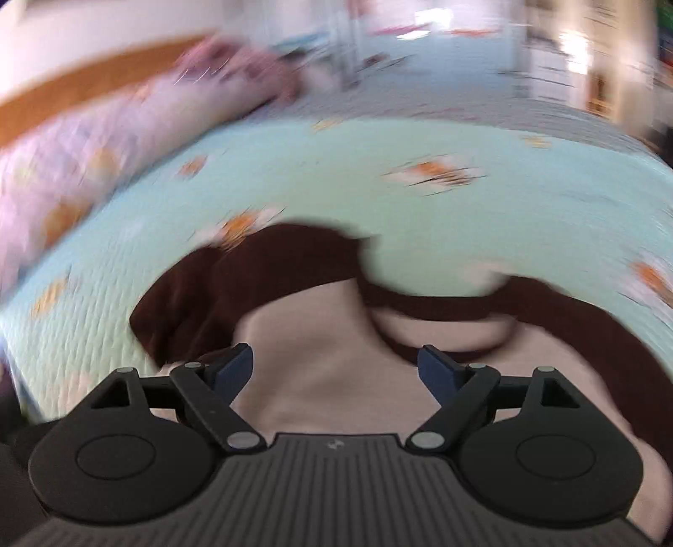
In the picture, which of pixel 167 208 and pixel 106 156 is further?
pixel 106 156

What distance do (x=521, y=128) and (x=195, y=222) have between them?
789 mm

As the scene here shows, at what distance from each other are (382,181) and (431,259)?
0.190 meters

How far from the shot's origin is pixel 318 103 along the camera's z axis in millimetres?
1022

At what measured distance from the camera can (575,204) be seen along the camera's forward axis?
0.349m

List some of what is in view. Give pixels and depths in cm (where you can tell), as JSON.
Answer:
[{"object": "collar", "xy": [420, 303], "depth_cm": 23.8}, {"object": "maroon shoulder", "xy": [236, 286]}]

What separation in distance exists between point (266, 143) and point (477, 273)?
1.902 feet

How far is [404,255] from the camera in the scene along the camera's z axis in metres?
0.303

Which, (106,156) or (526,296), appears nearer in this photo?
(526,296)

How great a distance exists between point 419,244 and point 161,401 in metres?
0.280

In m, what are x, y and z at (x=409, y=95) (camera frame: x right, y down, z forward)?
(0.264, -0.678, 1.024)

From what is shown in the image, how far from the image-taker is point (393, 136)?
60.7cm

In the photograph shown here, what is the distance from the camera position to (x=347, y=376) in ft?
0.657

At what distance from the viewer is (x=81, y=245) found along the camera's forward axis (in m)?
0.431

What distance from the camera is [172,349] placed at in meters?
0.213

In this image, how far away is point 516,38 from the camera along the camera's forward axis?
1.423m

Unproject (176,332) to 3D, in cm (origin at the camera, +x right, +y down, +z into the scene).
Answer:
(-12.7, 4.4, 22.0)
